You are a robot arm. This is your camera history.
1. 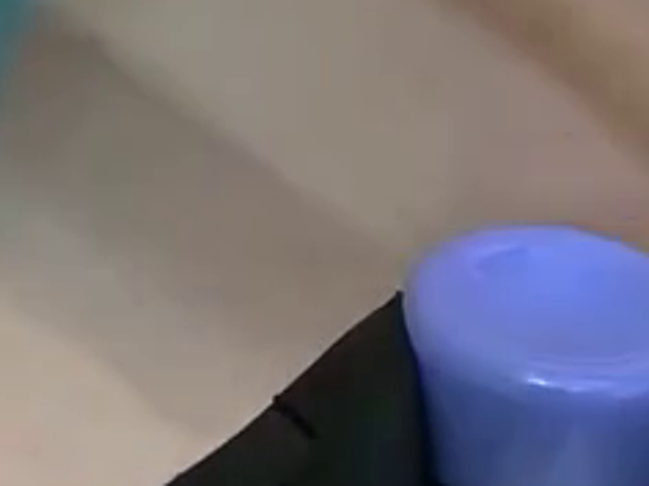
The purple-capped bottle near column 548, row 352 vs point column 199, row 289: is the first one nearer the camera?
yep
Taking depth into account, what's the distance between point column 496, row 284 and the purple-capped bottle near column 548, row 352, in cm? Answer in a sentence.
The vector from point column 496, row 284 to the purple-capped bottle near column 548, row 352 has a length of 1 cm.
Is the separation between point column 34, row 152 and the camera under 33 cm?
yep
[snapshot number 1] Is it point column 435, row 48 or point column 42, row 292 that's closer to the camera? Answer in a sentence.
Between point column 435, row 48 and point column 42, row 292, the one more in the foreground is point column 435, row 48.
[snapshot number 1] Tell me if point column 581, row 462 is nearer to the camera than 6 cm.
nope
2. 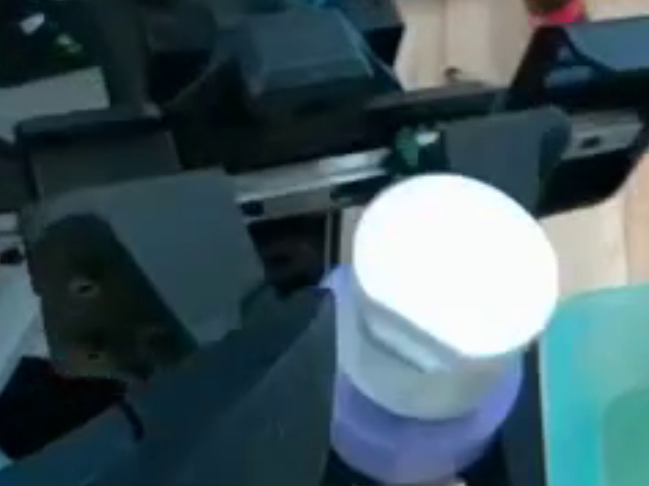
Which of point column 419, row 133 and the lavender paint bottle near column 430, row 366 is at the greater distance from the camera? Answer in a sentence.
Comparing how far point column 419, row 133 and the lavender paint bottle near column 430, row 366 are from the camera, the farther is point column 419, row 133.
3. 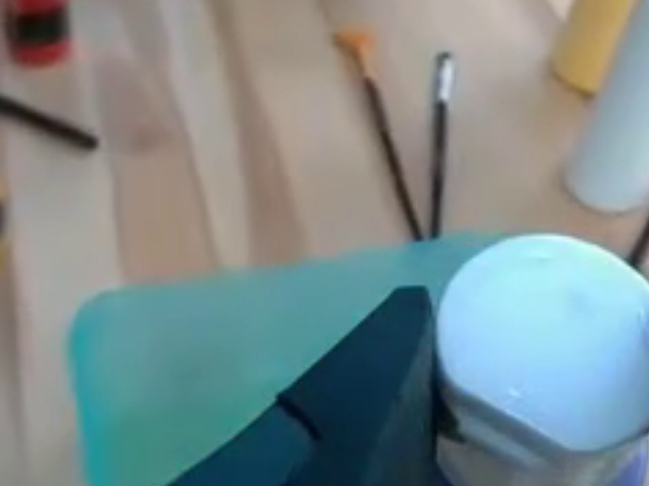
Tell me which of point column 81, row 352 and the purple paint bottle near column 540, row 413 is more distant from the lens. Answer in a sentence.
In terms of distance to the camera, between point column 81, row 352 and the purple paint bottle near column 540, row 413 the larger belongs to point column 81, row 352.
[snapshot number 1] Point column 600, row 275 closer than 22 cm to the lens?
yep
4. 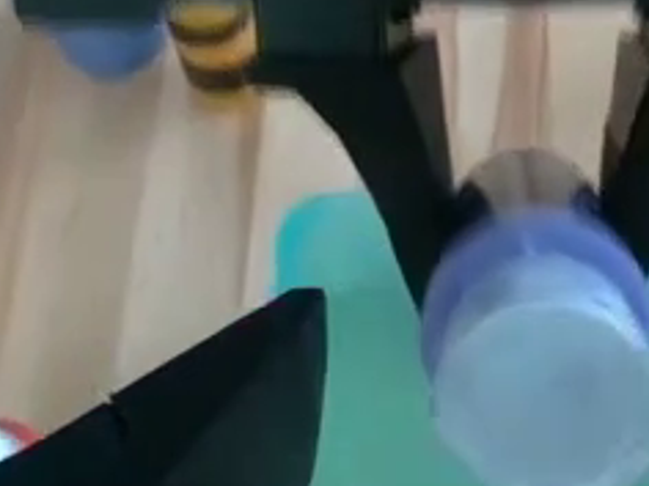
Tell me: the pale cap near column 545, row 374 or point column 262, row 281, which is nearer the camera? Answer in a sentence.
The nearer to the camera, of the pale cap near column 545, row 374 and point column 262, row 281, is the pale cap near column 545, row 374.
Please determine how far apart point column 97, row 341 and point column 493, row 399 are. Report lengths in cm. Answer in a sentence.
Point column 97, row 341 and point column 493, row 399 sit about 29 cm from each other.
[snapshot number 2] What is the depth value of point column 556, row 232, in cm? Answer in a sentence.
The camera sees point column 556, row 232 at a depth of 46 cm.
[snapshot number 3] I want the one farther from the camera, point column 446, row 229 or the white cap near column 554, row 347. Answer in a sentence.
Checking point column 446, row 229 against the white cap near column 554, row 347, the farther from the camera turns out to be point column 446, row 229.
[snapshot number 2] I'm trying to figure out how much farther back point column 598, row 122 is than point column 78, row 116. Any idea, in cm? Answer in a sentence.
Relative to the camera, point column 598, row 122 is deeper than point column 78, row 116 by 4 cm.
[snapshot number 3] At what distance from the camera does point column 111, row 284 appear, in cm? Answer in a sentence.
The range from the camera to point column 111, row 284 is 43 cm.
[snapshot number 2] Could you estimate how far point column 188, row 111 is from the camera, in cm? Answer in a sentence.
Point column 188, row 111 appears at a camera distance of 16 cm.
